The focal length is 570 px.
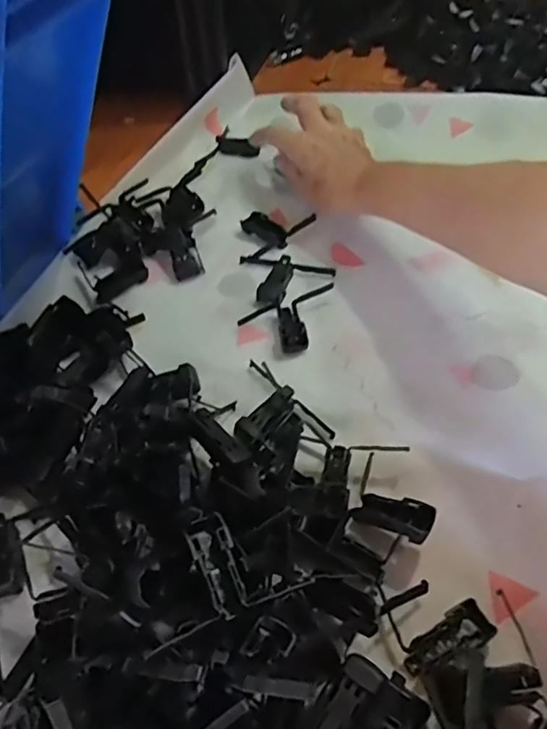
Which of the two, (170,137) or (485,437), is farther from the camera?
(170,137)

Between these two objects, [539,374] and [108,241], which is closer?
[539,374]

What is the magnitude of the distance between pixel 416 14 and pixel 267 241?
478 millimetres

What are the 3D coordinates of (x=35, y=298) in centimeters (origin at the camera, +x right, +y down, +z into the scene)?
(-20.2, -5.6, 48.0)

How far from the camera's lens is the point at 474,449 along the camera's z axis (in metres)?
0.369

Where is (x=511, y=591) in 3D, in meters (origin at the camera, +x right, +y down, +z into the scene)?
(0.130, 0.124, 0.311)

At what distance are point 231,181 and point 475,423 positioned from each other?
1.113 ft

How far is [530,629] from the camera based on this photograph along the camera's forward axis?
297 millimetres

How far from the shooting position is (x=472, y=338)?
16.62 inches

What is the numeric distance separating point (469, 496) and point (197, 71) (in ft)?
1.786

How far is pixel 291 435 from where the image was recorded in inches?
15.05

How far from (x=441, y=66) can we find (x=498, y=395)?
1.620ft

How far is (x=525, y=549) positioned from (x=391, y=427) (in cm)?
10.9

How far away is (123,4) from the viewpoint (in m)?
0.591

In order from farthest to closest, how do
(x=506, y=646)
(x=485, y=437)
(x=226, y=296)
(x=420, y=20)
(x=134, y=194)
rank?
(x=420, y=20), (x=134, y=194), (x=226, y=296), (x=485, y=437), (x=506, y=646)

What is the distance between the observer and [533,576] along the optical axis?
1.035ft

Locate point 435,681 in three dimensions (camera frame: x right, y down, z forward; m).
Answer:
(0.082, 0.159, 0.285)

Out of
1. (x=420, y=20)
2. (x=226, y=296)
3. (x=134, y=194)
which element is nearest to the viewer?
(x=226, y=296)

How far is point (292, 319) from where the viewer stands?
44.5 centimetres

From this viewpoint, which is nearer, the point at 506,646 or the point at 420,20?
the point at 506,646

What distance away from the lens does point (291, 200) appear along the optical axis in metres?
0.549

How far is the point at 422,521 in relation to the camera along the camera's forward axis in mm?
320

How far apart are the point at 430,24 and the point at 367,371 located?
572 mm
